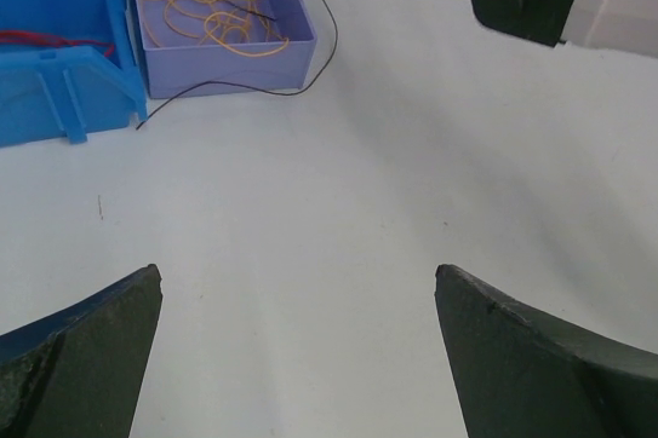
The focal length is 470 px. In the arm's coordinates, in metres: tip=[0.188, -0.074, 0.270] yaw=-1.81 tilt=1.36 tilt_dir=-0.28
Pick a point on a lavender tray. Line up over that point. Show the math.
Lavender tray: at (232, 74)
Where the gripper would land: (239, 387)
Error right in the picture ≈ -0.028 m
Error up in the picture ≈ 0.297 m
Picture right, in the arm's axes = (cos(yaw), sin(yaw)) = (cos(-1.81), sin(-1.81)) = (-0.237, -0.972)
Picture up, in the arm's axes = (-sin(yaw), cos(yaw)) = (0.972, -0.237)
Move = error right * picture right + error up * picture up = -0.028 * (-0.237, -0.972) + 0.297 * (0.972, -0.237) = (0.295, -0.043) m
Target = tip + move = (0.188, -0.074) + (0.295, -0.043) = (0.483, -0.117) m
Distance to move = sqrt(0.295^2 + (-0.043)^2) = 0.298 m
Lined up before moving (within 0.02 m)? 0.298 >= 0.02, so no
